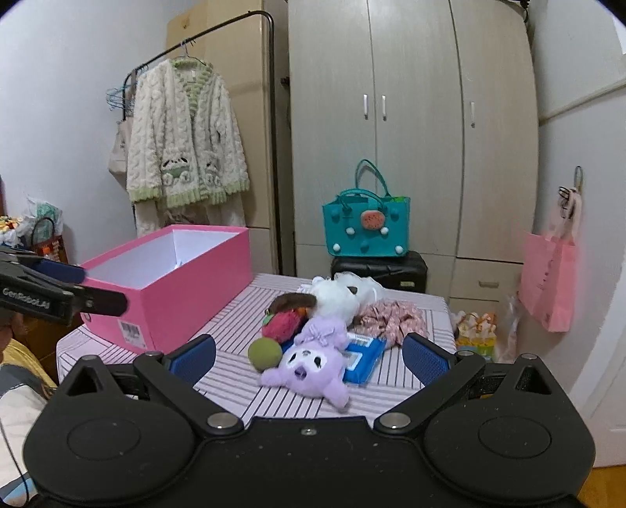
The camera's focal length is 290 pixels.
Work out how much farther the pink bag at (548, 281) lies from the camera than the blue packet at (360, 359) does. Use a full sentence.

How much farther the pink bag at (548, 281) is than the blue packet at (360, 359) from the camera: 34.6 centimeters.

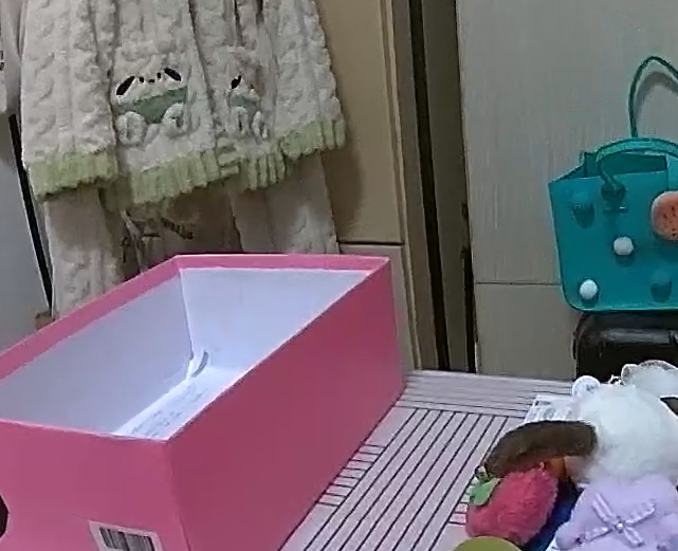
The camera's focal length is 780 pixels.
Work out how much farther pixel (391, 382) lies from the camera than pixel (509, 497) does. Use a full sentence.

How much farther pixel (391, 382) is than pixel (509, 497) from the camera: 22.0 centimeters.

